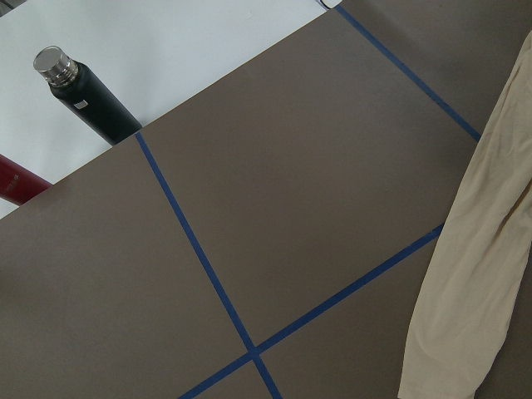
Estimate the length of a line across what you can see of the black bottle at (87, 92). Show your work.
True span ≈ 6.6 cm
Edges: (70, 110), (99, 81)
Span in pixels = √((99 − 70)² + (110 − 81)²) = 41 px
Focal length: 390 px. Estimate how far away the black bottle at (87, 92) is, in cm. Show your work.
Distance = focal length × true span / span in pixels = 390 × 6.6 / 41 = 62.8 cm
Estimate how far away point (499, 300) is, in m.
0.440
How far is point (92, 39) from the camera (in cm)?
91.8
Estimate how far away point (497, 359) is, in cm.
42.4
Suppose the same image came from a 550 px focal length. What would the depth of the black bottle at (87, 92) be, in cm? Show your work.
Distance = focal length × true span / span in pixels = 550 × 6.6 / 41 = 88.5 cm
